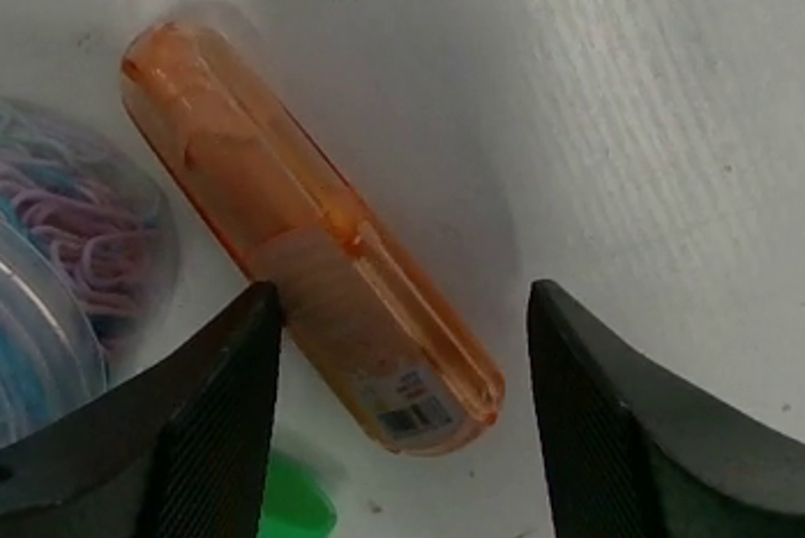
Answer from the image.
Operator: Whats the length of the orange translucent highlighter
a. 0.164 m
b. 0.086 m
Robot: b. 0.086 m
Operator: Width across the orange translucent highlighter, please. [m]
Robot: 0.022 m
